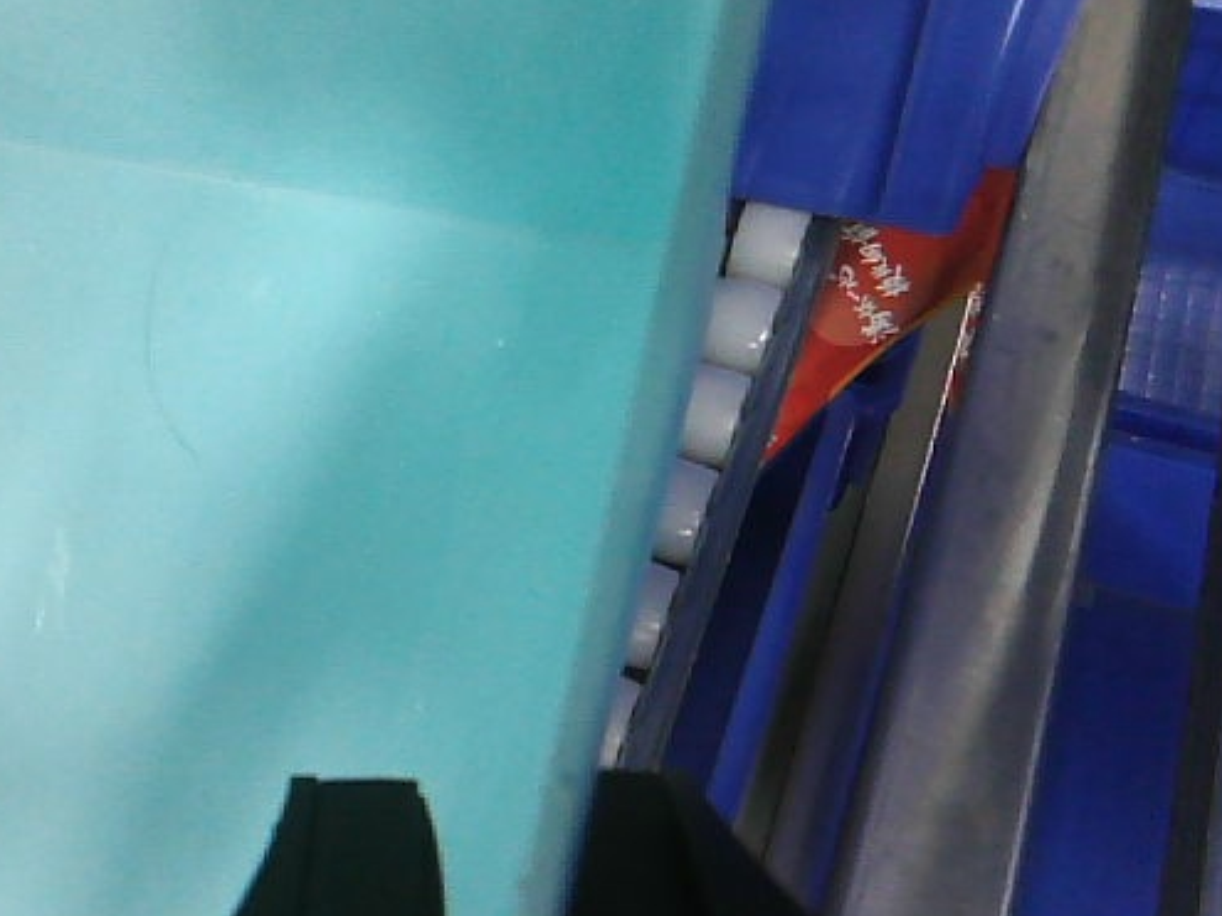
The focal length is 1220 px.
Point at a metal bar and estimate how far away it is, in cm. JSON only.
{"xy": [919, 907], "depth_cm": 28.0}
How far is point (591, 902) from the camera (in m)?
0.096
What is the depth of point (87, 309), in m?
0.224
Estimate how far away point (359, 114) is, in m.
0.218
